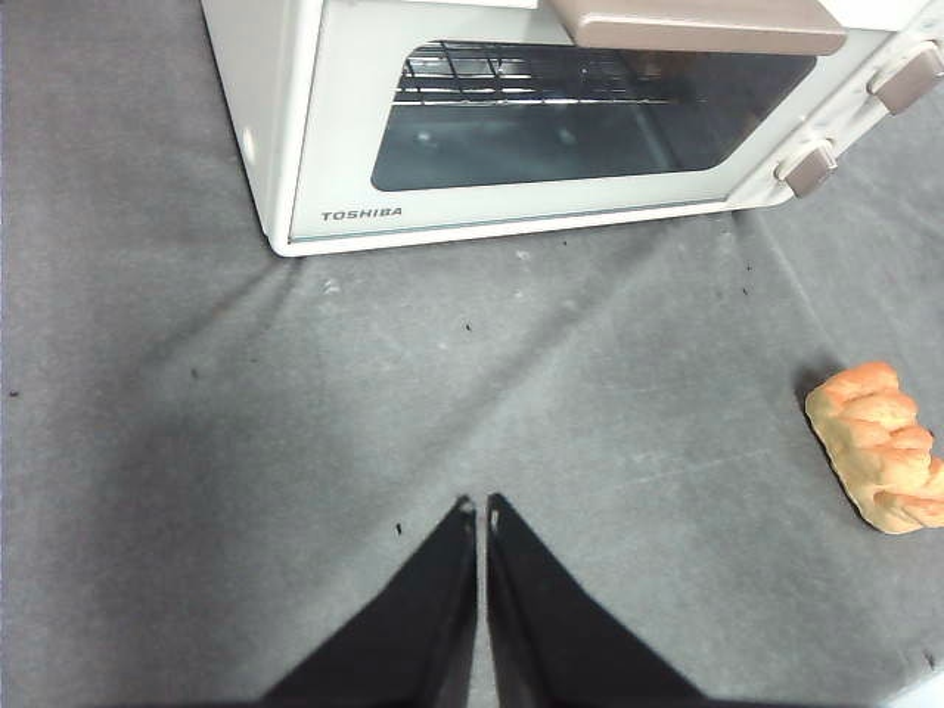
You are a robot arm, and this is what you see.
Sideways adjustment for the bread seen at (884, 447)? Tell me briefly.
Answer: 23.8 centimeters to the right.
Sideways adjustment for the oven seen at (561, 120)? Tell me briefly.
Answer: 5.3 centimeters to the right.
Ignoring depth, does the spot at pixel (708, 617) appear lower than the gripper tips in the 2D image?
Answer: Yes.
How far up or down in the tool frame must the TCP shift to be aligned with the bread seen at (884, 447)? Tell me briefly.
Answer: Go 12.0 centimeters down.
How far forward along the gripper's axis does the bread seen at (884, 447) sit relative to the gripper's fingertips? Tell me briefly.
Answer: Close to 24.0 centimeters.
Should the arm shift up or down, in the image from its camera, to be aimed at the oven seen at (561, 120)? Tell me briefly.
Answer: Go up to aim at the oven seen at (561, 120).
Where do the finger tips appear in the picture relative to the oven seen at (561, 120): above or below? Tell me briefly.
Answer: The finger tips appear below the oven seen at (561, 120) in the picture.
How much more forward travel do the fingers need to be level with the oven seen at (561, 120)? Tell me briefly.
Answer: Estimated 36.7 centimeters.
